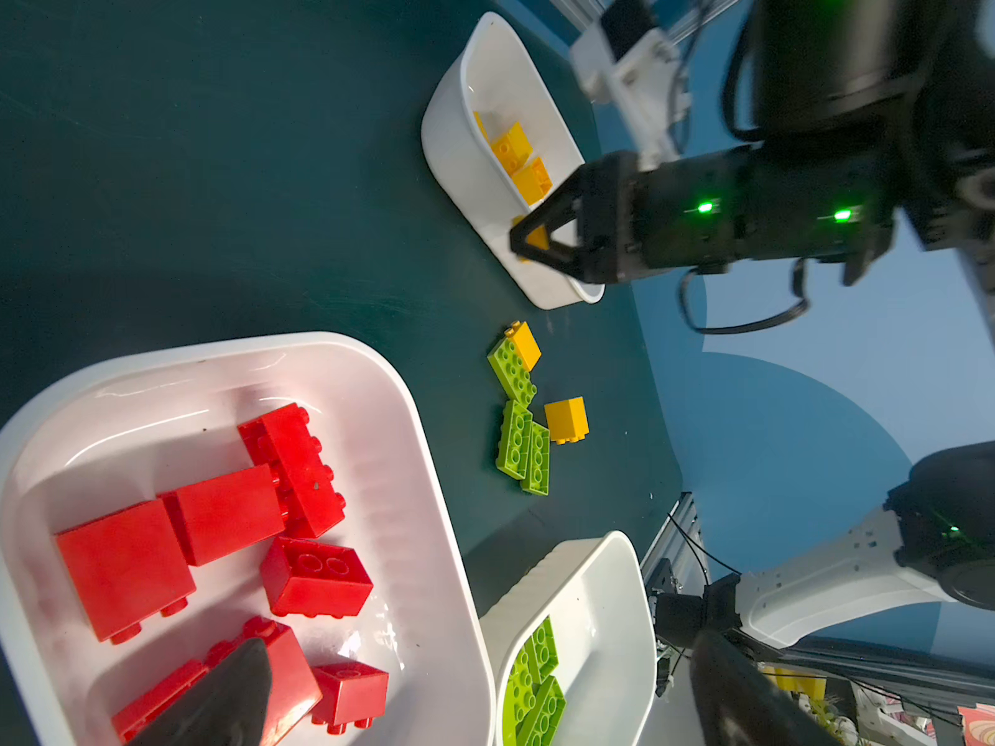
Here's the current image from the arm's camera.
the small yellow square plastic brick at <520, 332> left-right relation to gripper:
right
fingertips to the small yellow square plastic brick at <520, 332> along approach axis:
33.2 cm
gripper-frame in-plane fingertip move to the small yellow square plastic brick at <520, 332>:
right by 4.1 cm / down by 3.8 cm
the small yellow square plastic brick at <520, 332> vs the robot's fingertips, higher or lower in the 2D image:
higher
